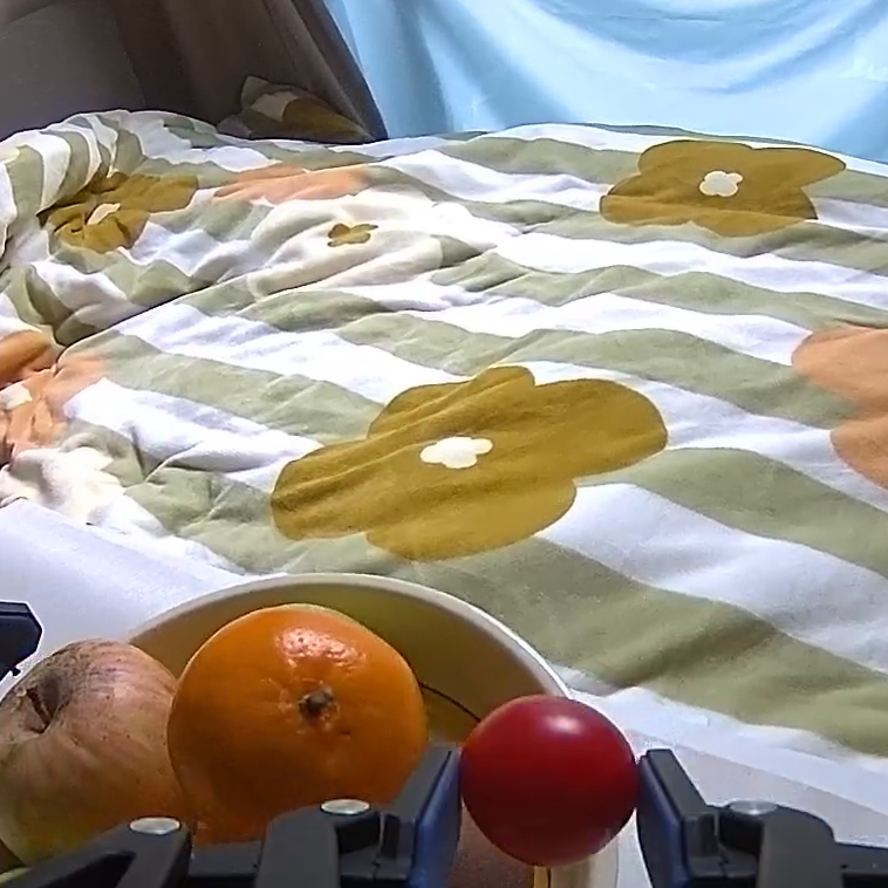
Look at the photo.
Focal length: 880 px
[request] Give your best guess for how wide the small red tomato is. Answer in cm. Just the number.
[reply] 3.1
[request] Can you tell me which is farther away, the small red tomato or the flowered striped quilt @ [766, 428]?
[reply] flowered striped quilt
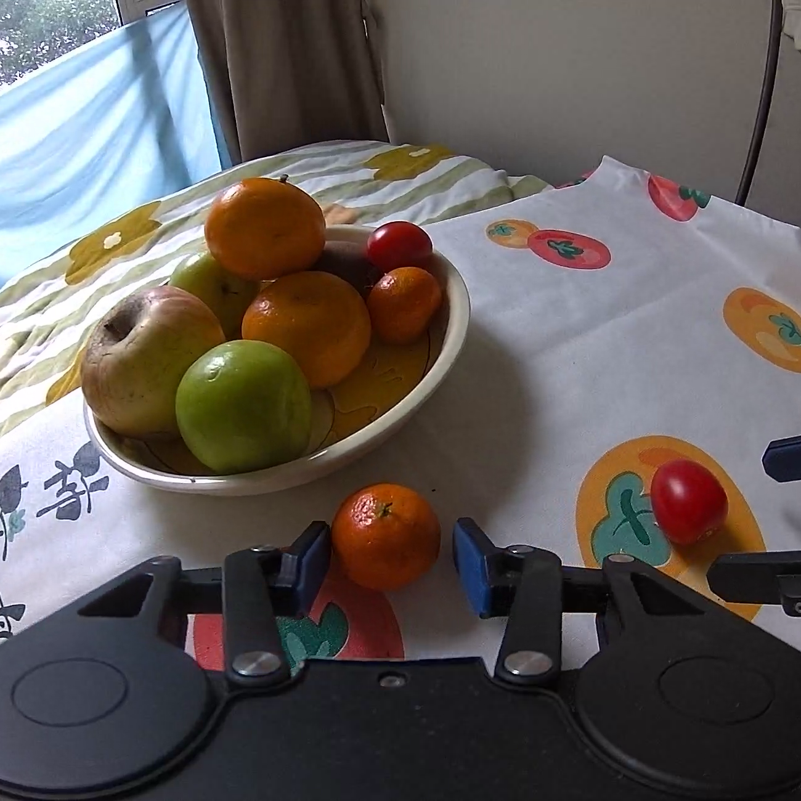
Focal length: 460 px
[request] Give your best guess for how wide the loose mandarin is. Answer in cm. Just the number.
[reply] 3.5
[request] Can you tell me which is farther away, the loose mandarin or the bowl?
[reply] bowl
